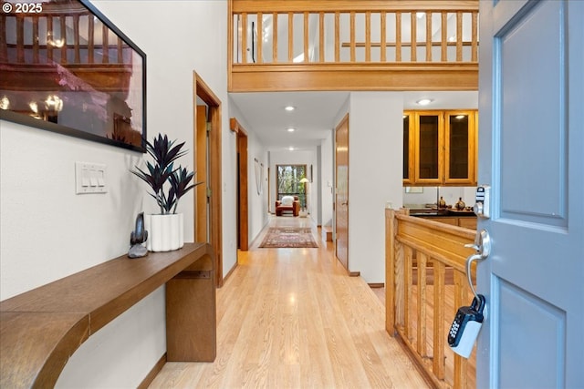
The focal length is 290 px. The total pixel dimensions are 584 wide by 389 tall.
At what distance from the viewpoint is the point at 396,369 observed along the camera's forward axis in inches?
70.5

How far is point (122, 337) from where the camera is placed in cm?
143

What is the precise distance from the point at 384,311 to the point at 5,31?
2884 mm

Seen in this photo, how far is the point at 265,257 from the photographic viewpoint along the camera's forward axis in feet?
15.3

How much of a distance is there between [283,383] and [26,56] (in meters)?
1.86

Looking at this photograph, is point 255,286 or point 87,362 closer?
point 87,362

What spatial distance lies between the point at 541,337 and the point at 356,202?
9.45 ft

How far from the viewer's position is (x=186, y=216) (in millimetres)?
2318

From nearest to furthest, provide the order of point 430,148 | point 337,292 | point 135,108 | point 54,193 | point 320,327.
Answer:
point 54,193 < point 135,108 < point 320,327 < point 337,292 < point 430,148

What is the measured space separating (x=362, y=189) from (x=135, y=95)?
8.75 feet

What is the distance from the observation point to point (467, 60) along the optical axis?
3.68 m

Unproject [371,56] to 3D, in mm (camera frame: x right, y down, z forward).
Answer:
(1064, -1848, 3883)

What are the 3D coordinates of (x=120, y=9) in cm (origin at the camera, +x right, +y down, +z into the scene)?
(-81, -88, 138)

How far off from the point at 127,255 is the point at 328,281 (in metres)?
2.45

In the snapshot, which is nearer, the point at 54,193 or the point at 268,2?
the point at 54,193

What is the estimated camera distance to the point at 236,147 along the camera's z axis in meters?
4.40

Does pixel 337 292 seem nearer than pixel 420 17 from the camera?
Yes

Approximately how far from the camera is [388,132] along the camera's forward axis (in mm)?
3510

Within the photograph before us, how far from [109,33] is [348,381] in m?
2.16

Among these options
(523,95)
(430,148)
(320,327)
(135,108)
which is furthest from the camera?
(430,148)

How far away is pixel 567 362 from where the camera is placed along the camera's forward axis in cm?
60

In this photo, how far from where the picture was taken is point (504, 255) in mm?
786

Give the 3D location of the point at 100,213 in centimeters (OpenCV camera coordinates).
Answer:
(-83, 8, 126)
